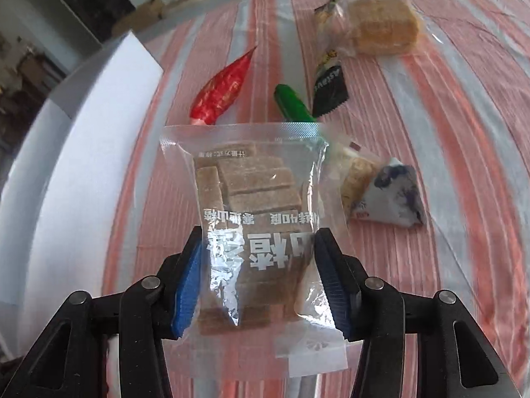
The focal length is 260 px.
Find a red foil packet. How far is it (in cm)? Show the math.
Pixel: (222, 91)
Opposite edges: (213, 75), (237, 97)
Size in the image = √((237 - 213)² + (97 - 75)²) = 33 px
Real size ≈ 3.6 cm
Distance = focal length · real size / size in the image = 260 · 3.6 / 33 = 28.4 cm
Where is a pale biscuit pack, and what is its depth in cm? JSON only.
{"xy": [355, 174], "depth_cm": 15.1}
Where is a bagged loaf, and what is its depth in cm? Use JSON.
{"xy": [382, 26], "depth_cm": 20.4}
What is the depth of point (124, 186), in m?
0.299
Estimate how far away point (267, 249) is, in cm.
10.8
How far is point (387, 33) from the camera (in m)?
0.207
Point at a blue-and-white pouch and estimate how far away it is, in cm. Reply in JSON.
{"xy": [393, 195], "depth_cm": 13.7}
